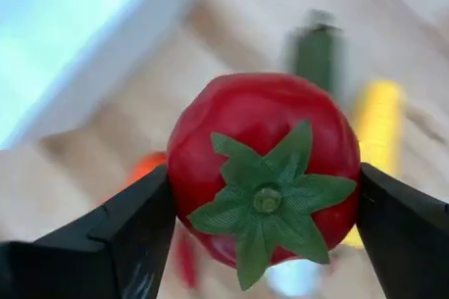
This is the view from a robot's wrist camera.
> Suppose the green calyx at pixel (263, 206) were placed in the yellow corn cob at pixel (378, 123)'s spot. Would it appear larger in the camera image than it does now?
No
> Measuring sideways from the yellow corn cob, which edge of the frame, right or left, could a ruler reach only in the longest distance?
Left
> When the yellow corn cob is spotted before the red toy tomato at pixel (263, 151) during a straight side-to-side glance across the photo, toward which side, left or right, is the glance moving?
Left
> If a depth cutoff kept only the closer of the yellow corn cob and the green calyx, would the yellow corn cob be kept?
No
